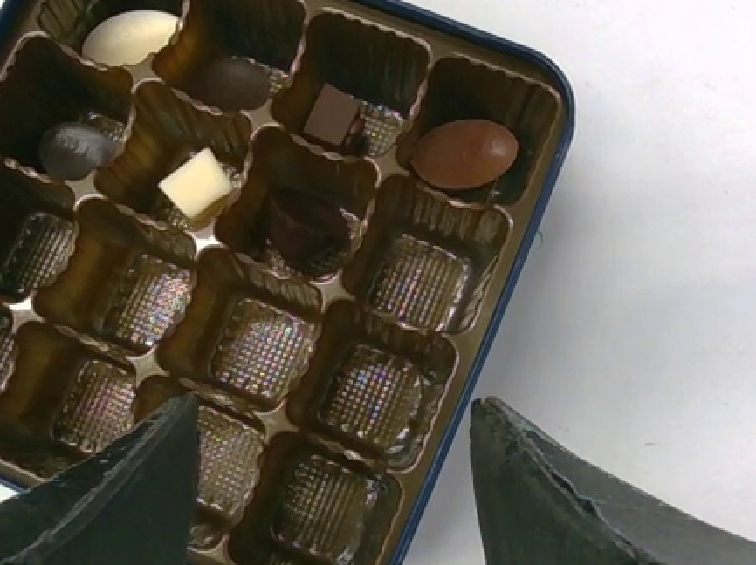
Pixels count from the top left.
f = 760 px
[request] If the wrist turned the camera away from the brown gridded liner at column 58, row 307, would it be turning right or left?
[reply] Right.
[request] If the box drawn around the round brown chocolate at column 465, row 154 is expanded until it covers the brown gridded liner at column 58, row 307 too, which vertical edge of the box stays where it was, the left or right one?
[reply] Right.
